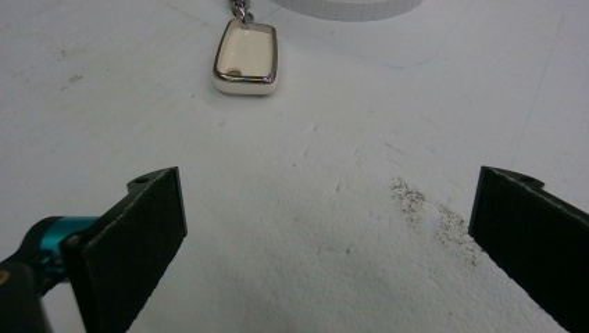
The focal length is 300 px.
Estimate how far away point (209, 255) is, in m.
0.137
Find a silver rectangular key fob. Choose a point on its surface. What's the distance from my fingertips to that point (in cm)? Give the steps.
Where the fingertips would meet: pixel (317, 189), depth ~ 11.2 cm
Silver rectangular key fob: pixel (247, 56), depth ~ 19.9 cm
Ahead = object depth - fingertip depth = 19.9 - 11.2 = 8.7 cm
Right of the fingertips ~ -3.9 cm
Down from the fingertips ~ -8.2 cm
Total distance = sqrt(ahead**2 + right**2 + down**2) = sqrt(8.7**2 + (-3.9)**2 + (-8.2)**2) = 12.6 cm
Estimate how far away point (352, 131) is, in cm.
18.0
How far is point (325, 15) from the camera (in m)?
0.241
